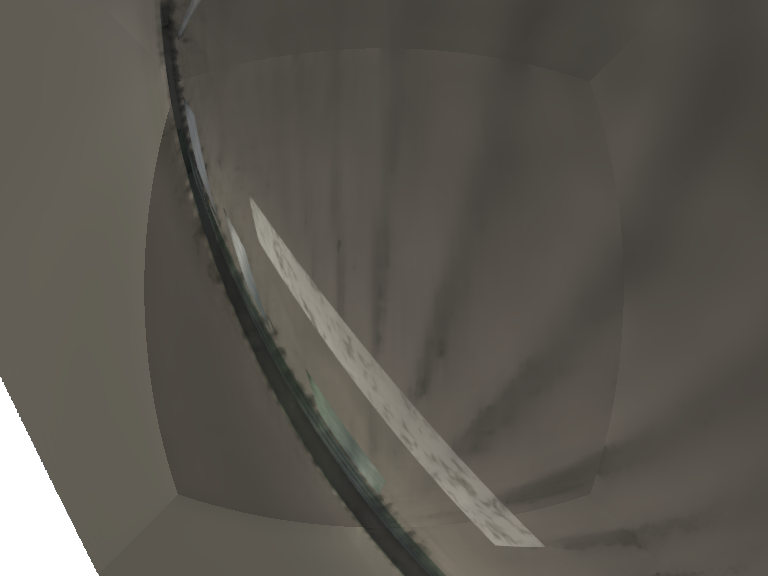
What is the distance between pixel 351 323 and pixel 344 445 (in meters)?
1.003

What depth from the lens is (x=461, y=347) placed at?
233mm

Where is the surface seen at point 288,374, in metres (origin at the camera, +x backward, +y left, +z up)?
(-1.992, 0.663, -0.600)

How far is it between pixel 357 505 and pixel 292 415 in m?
1.036

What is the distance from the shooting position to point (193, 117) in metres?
1.639

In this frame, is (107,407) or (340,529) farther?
(340,529)

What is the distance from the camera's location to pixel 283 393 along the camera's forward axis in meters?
2.780

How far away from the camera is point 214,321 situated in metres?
0.151

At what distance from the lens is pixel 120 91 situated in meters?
0.047

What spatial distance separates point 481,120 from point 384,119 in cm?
8.4

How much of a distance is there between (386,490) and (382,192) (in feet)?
3.306

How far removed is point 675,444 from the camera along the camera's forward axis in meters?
0.095

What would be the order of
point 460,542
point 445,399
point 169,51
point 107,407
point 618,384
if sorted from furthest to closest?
1. point 169,51
2. point 460,542
3. point 445,399
4. point 618,384
5. point 107,407

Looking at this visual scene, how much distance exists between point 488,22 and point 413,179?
0.380ft

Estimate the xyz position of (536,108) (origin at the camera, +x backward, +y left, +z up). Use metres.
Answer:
(-0.109, -0.068, 0.081)

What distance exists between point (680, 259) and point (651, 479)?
0.142 metres

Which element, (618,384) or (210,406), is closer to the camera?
(210,406)

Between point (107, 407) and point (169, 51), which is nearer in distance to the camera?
point (107, 407)

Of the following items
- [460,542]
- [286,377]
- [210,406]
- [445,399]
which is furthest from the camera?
[286,377]

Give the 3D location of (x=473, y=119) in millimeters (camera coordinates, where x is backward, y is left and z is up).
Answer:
(-139, -47, 89)

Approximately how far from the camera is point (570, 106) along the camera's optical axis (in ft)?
0.313

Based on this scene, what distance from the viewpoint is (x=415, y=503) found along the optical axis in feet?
2.062

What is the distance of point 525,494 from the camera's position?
23.0 centimetres
